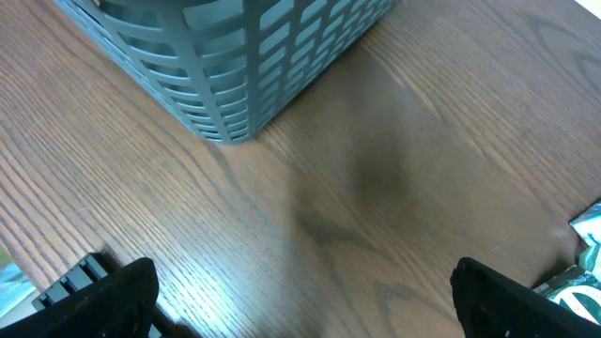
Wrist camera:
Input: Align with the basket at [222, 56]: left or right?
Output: Left
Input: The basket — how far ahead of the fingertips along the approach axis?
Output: 9.6 cm
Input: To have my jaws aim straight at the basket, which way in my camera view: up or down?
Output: Up
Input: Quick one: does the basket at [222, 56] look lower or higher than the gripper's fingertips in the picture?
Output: Higher
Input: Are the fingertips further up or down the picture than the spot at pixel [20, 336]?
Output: Up
